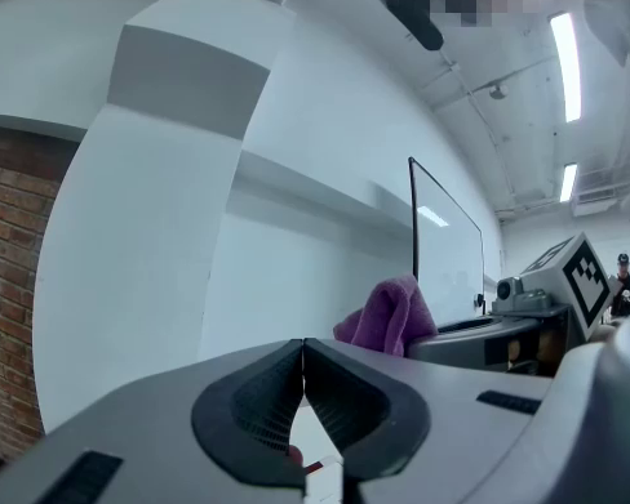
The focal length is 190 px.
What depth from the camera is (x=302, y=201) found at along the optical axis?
0.76 meters

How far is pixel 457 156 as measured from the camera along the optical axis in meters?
1.89

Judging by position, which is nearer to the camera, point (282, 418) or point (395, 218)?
point (282, 418)

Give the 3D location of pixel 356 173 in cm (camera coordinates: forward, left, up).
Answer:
(75.9, -17.5, 32.2)

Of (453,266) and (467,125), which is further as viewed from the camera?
(467,125)

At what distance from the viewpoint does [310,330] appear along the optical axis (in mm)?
730

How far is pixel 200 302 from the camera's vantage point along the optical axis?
0.38 meters

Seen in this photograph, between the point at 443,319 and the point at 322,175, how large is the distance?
0.82 meters

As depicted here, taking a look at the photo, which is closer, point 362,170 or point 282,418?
point 282,418

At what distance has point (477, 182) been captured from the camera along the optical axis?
2347 mm

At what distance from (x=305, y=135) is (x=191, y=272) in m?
0.58

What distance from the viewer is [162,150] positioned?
34.6cm

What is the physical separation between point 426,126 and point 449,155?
1.627 ft

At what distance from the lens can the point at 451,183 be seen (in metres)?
1.53

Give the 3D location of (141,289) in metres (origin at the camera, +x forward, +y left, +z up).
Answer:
(0.314, 0.357, -0.081)

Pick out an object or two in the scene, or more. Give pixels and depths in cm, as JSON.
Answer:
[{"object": "cloth", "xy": [389, 315], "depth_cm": 13.6}]

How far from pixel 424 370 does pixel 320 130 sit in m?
0.80

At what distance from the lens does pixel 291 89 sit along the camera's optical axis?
2.055ft
